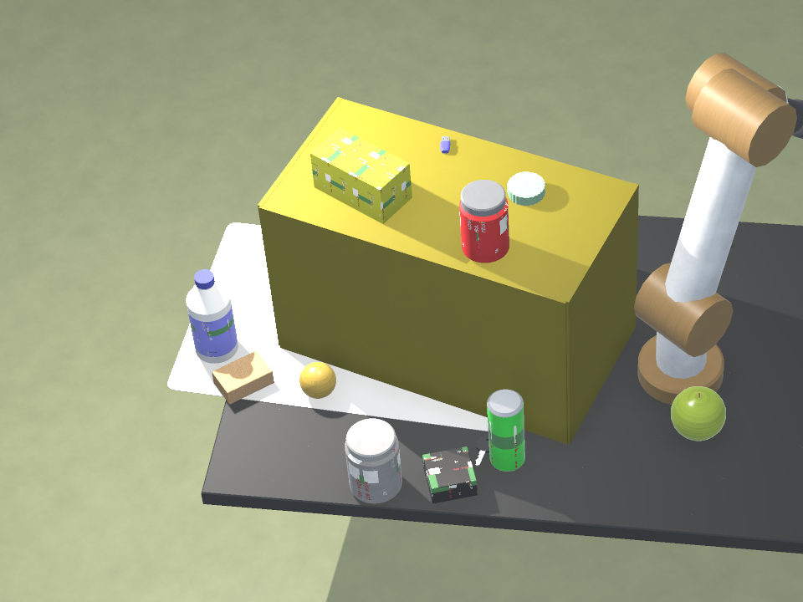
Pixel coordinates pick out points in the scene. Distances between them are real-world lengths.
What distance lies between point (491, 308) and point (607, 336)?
245 mm

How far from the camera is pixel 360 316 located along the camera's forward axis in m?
3.412

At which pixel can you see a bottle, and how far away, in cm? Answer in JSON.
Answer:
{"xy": [212, 319], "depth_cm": 348.0}

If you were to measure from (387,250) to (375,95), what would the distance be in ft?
5.743

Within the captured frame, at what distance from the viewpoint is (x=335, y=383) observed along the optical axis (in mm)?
3470

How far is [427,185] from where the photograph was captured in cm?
335.1

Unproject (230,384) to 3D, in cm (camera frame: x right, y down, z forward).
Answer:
(-26.3, 12.8, 348.3)

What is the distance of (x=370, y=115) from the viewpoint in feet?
11.359

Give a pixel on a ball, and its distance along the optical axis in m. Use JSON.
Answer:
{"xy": [317, 380], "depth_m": 3.450}

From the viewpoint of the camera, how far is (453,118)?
4915 mm

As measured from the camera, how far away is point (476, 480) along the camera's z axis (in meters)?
3.319

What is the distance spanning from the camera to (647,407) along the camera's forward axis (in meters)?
3.439

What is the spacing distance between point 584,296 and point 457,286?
18.2 centimetres

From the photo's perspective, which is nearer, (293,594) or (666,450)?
(666,450)

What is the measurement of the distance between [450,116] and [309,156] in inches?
60.69

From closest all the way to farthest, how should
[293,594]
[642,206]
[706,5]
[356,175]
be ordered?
[356,175] → [293,594] → [642,206] → [706,5]

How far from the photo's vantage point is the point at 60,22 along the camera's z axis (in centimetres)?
521.9

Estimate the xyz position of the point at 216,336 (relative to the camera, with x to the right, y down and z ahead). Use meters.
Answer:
(-0.287, 0.055, 3.508)

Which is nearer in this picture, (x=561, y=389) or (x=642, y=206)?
(x=561, y=389)
